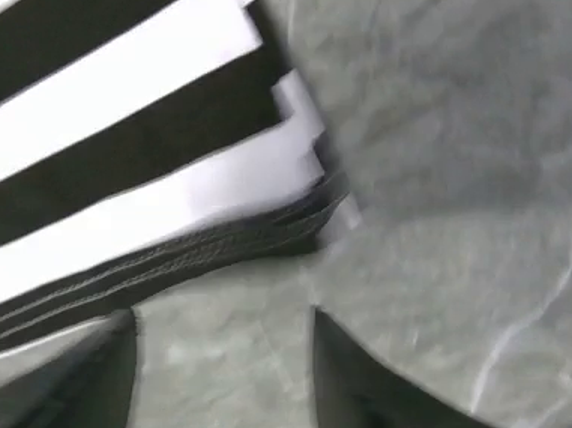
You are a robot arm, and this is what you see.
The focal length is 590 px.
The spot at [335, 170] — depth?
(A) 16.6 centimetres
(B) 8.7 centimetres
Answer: A
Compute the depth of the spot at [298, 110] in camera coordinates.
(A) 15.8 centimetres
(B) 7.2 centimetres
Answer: A
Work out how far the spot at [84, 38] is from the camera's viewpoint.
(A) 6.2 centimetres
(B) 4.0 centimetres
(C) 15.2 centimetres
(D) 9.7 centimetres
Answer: C
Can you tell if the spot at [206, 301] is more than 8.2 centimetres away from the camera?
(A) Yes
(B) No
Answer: A
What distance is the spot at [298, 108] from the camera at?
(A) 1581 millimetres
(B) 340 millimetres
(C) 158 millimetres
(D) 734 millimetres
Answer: C
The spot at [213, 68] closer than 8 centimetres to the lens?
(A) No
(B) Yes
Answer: A
